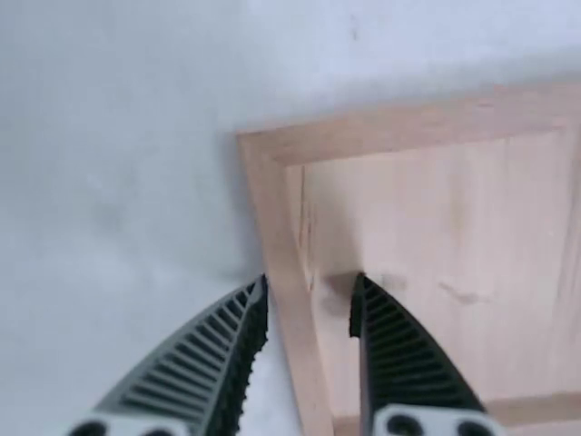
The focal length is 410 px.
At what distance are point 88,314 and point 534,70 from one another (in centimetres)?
14.3

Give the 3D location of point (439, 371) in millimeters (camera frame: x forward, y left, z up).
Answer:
(90, -34, -34)

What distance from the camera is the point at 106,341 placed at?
140 millimetres

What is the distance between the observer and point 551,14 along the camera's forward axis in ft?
0.299

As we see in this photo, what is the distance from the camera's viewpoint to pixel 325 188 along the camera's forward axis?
0.379 ft

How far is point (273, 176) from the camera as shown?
110mm

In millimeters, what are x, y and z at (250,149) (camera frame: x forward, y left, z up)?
(107, 8, 16)

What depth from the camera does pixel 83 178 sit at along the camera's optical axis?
0.111 m

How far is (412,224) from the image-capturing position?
4.72 inches

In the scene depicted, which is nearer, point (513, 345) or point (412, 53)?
point (412, 53)

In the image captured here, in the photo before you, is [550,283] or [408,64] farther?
[550,283]

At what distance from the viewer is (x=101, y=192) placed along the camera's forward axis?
0.113 m

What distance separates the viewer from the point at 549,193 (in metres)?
0.114

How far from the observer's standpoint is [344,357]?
14.3cm

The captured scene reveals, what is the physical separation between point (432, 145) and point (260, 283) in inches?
2.40

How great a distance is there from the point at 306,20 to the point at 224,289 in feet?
0.259

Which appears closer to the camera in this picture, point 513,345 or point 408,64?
point 408,64

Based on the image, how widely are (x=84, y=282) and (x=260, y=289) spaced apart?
55 mm

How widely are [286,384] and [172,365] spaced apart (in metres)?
0.070

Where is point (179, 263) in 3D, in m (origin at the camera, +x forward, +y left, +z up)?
(0.124, 0.030, -0.015)

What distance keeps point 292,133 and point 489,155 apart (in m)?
0.053
